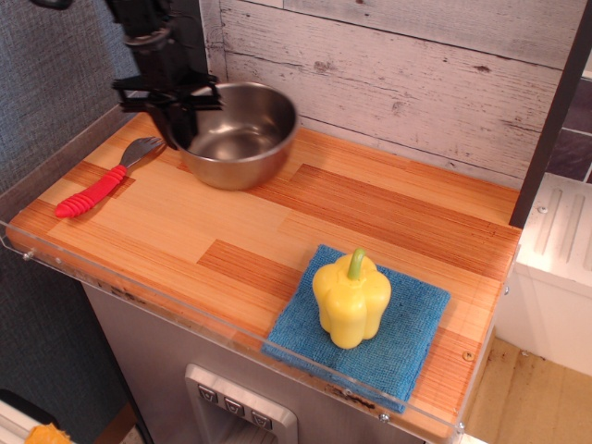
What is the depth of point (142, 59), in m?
0.472
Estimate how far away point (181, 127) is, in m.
0.509
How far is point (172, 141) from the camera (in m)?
0.530
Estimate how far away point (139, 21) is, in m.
0.450
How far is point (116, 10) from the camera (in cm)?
45.4
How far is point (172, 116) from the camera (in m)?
0.502
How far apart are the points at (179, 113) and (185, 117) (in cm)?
0.6
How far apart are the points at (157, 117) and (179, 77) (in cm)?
4.1
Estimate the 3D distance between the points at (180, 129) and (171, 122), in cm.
2.2
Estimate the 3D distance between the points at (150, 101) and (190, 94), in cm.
3.6
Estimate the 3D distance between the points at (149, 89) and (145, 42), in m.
0.049
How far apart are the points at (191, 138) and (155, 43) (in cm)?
10.2
